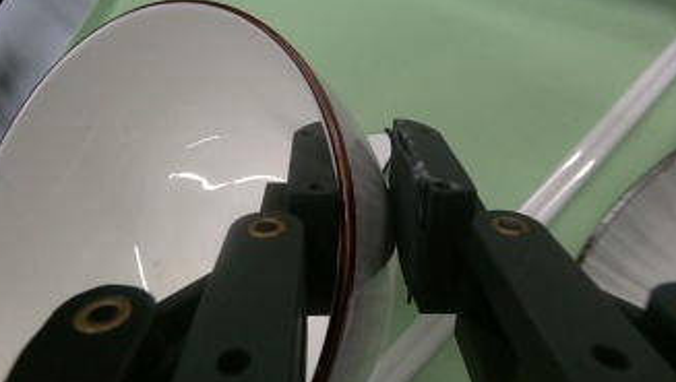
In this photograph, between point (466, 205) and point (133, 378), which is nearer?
point (133, 378)

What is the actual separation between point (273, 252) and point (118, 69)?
0.369ft

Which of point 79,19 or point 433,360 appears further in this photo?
point 79,19

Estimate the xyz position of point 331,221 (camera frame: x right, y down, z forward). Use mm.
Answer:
(-1, 5, 79)

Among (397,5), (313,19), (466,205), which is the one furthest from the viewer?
(313,19)

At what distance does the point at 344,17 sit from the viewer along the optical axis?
22.2cm

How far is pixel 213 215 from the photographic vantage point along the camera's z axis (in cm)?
17.7

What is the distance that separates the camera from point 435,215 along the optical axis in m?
0.078

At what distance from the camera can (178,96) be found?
155 mm

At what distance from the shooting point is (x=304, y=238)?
0.262 ft

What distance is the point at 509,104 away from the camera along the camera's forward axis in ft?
0.550

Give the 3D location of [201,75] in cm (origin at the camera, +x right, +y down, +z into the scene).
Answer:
(-4.4, -3.8, 14.5)

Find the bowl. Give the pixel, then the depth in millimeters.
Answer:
(137, 207), 175 millimeters

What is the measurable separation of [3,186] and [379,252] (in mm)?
141

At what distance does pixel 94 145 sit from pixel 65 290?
0.179ft

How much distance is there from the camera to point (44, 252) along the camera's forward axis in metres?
0.162

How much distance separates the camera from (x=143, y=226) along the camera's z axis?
0.177m
